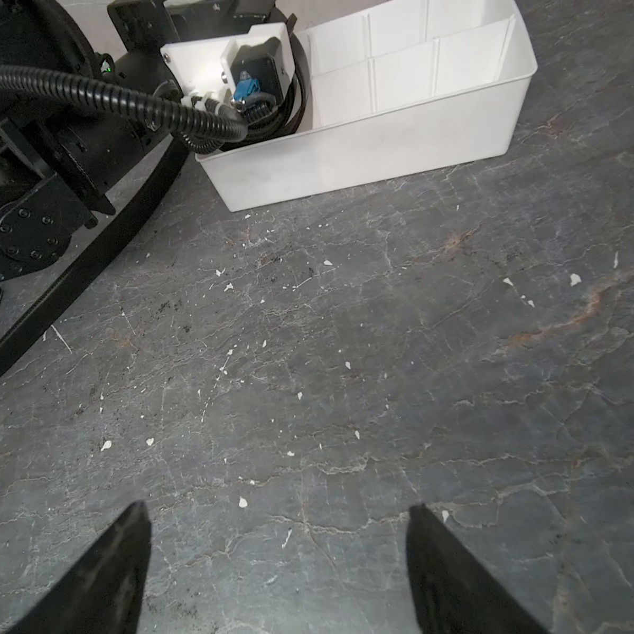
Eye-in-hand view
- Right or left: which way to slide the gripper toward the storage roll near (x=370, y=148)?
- Right.
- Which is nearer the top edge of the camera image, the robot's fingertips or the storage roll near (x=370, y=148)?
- The storage roll near (x=370, y=148).
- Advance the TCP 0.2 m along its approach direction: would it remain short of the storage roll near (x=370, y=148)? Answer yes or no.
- Yes.
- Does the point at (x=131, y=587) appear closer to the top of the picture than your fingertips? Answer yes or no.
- No.
